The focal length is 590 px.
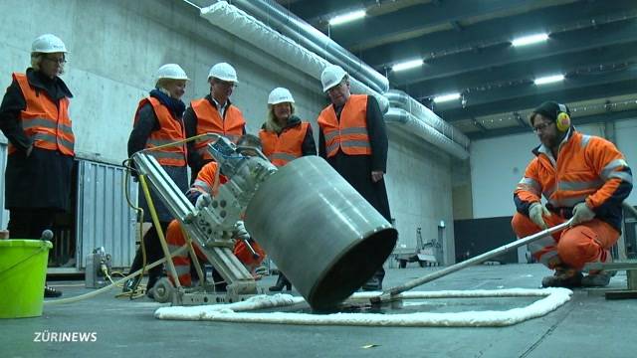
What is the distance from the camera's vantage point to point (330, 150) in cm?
346

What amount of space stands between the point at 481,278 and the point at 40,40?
10.9ft

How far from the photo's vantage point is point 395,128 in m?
14.1

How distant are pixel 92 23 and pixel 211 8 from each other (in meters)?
1.26

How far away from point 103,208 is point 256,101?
133 inches

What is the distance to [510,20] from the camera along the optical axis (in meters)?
9.59

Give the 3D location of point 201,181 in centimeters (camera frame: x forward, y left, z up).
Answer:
(271, 54, -1)

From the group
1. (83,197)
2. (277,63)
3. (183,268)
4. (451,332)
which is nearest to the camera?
(451,332)

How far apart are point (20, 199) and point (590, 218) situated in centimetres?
275

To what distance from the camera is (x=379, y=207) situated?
341cm

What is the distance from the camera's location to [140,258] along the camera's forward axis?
11.2 ft

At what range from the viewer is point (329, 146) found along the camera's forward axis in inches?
137

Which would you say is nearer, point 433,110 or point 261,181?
point 261,181

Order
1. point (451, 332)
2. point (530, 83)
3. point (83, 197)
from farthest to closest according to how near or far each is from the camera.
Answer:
point (530, 83)
point (83, 197)
point (451, 332)

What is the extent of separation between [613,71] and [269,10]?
25.7 feet

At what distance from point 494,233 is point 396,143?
4.25 meters

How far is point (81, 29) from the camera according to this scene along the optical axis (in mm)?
5988

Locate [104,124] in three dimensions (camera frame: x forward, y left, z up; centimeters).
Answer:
(618, 225, 57)

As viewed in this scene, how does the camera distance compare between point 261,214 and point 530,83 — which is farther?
point 530,83

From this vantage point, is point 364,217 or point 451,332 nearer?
point 451,332

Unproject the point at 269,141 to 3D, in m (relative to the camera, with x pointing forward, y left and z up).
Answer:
(3.52, 0.29, 0.22)

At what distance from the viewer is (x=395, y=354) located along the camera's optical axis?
3.54 feet

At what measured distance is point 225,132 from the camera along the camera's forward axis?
11.1 ft
